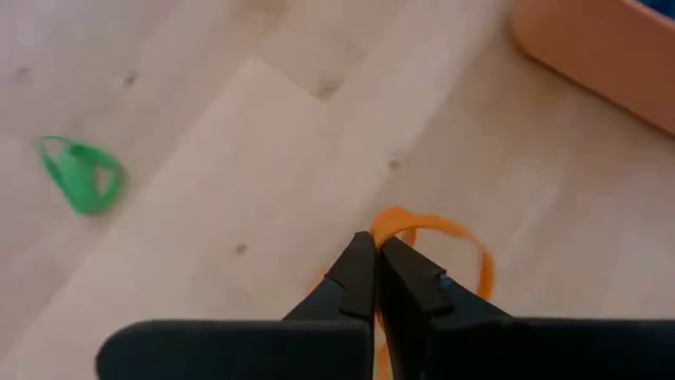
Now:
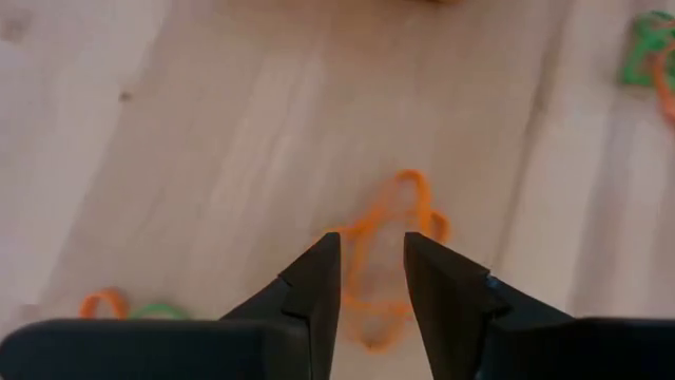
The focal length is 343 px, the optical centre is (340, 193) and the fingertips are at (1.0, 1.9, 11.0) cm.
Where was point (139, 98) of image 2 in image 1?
[403, 168]
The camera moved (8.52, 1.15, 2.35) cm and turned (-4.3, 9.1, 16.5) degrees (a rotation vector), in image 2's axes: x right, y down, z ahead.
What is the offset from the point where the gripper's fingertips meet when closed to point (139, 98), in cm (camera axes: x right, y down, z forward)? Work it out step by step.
Same point in image 1: (403, 168)
Lens distortion: small
Corrected for the turn = (403, 168) rotated by (4.3, -9.1, -16.5) degrees = (336, 134)
Shift in x = 336 - 139 = 197 px
Pixels from centre = 336 - 340 = -4 px
Depth = (focal length · move right - pixels from centre · move ahead) / shift = (343 · 8.52 - (-4) · 2.35) / 197 = (2922.36 - (-9.4)) / 197 = 2931.76 / 197 = 14.9 cm
Right of the camera = (x - centre x) · depth / focal length = (139 - 340) · 14.9 / 343 = -8.7 cm
Down from the camera = (y - centre y) · depth / focal length = (98 - 193) · 14.9 / 343 = -4.1 cm
Offset = (right, down, depth) - fingertips = (-8.7, -4.1, 14.9) - (1.0, 1.9, 11.0) = (-9.7, -6.0, 3.9) cm
Between the fingers? no
